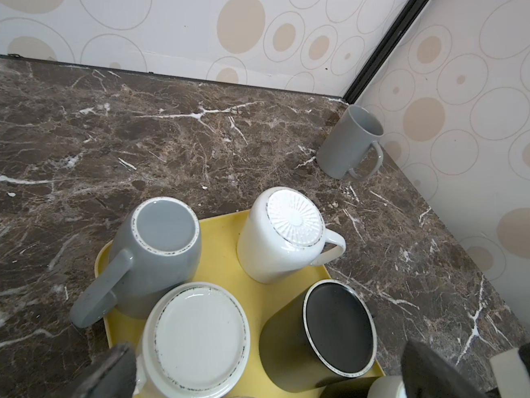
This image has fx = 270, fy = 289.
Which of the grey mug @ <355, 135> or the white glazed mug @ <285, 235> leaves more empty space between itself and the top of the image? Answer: the white glazed mug
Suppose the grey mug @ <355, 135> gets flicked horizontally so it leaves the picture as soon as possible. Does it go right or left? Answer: right
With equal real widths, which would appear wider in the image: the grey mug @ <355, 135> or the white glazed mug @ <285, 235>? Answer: the white glazed mug
